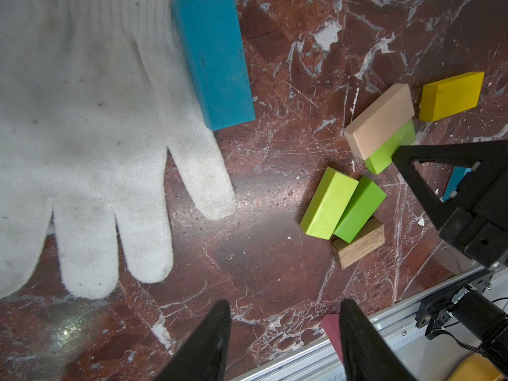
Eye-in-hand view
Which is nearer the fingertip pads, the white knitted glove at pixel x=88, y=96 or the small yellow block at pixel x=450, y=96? white knitted glove
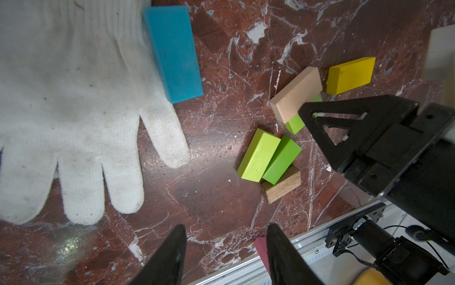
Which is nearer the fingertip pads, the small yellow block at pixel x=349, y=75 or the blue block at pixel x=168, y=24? blue block
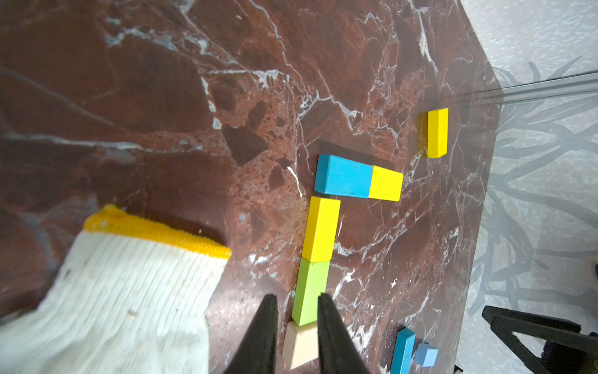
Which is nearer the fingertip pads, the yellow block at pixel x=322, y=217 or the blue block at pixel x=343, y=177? yellow block
